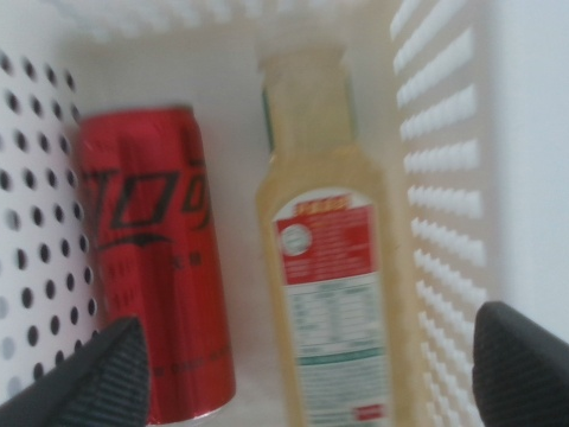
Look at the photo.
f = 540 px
(1) If I drew a straight line from the slim red soda can located at (161, 254) to the printed label located at (333, 261), how long would it be?
Solution: Approx. 2.8 inches.
(2) need distance the spot at pixel (304, 180) to the spot at pixel (506, 266)
Solution: Approx. 4.2 inches.
(3) Compute the depth of the printed label located at (333, 261) in camera coordinates.
Solution: Approx. 8.2 inches.
